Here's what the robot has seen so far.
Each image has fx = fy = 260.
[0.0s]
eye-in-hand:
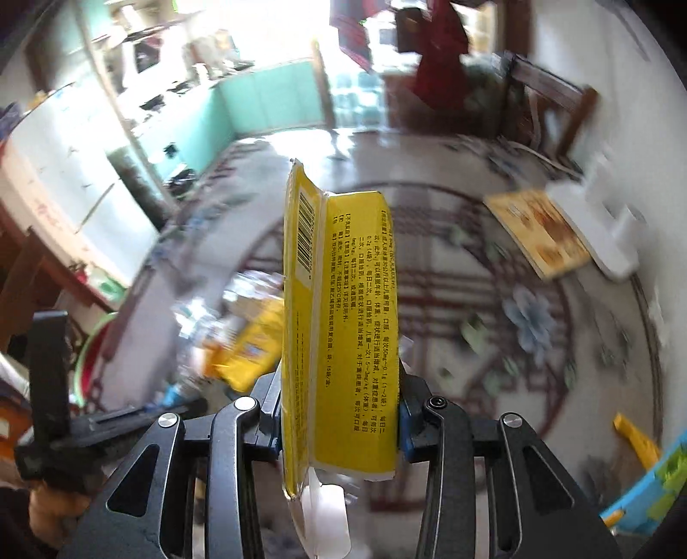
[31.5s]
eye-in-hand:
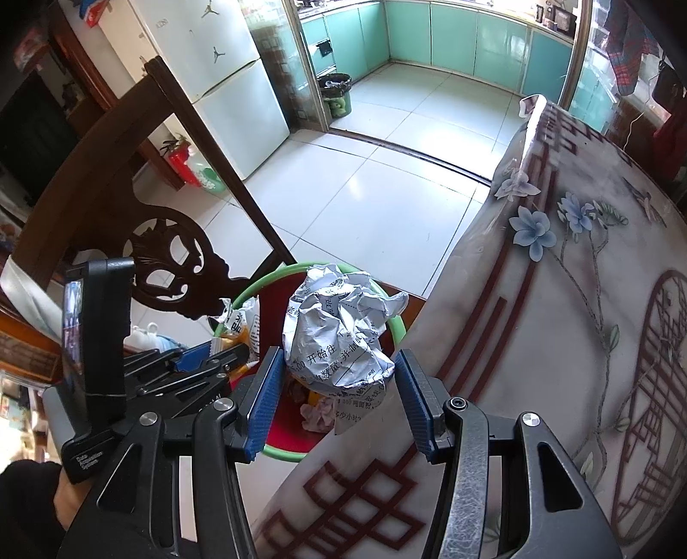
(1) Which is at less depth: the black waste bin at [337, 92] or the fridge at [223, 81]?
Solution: fridge
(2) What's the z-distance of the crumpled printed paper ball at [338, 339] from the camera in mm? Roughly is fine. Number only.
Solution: 114
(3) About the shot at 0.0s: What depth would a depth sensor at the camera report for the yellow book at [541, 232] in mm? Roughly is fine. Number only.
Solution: 300
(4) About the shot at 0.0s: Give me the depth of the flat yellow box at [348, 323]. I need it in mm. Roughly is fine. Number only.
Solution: 92
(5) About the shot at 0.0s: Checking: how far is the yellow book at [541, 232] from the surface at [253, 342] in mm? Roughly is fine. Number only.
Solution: 403
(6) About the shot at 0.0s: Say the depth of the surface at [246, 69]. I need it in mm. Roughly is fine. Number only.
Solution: 1811
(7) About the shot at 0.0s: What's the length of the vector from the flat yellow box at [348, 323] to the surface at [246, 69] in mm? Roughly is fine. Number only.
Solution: 2827
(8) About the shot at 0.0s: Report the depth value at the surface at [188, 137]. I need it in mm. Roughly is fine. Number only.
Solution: 1801
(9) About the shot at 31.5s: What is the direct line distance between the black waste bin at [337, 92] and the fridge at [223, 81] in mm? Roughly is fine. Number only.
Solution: 744
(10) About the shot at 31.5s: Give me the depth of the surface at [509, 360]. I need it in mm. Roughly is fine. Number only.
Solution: 175
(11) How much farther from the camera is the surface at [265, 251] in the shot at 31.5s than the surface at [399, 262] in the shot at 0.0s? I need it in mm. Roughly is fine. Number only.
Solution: 891
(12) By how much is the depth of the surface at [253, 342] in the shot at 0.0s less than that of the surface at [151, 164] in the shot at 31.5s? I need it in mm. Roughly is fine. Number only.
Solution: 1185
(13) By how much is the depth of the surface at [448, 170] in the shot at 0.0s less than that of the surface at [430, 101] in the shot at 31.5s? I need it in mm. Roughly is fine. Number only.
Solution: 1095
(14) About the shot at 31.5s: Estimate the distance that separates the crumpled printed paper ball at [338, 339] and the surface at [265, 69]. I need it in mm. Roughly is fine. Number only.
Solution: 1808
